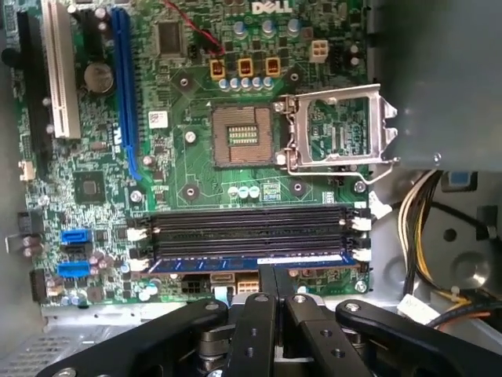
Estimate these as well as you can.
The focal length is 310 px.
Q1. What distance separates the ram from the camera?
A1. Approximately 20.6 centimetres

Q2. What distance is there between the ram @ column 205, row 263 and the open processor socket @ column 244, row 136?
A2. Approximately 9.0 centimetres

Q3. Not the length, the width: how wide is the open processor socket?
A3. Approximately 4.0 centimetres

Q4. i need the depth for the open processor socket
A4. Approximately 21.3 centimetres

